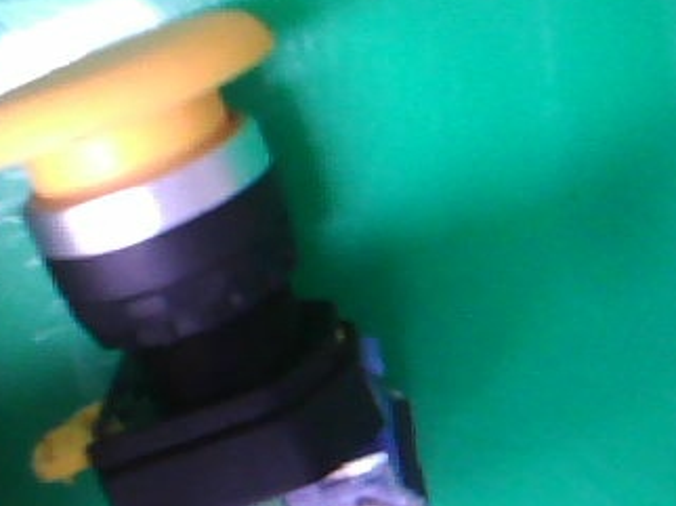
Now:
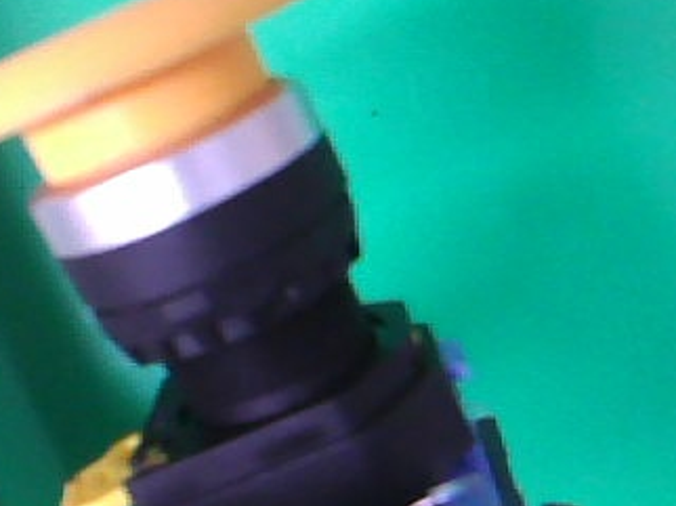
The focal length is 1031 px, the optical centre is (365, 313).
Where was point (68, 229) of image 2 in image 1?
moved
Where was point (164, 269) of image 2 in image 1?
moved
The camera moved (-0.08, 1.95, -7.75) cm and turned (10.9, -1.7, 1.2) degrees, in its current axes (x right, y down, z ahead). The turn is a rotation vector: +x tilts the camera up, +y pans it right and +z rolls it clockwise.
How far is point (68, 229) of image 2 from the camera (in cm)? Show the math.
In image 1: it moved, so can't triangulate
Depth by eye ≈ 9.0 cm
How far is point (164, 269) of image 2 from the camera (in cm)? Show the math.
In image 1: it moved, so can't triangulate
Depth by eye ≈ 9.0 cm
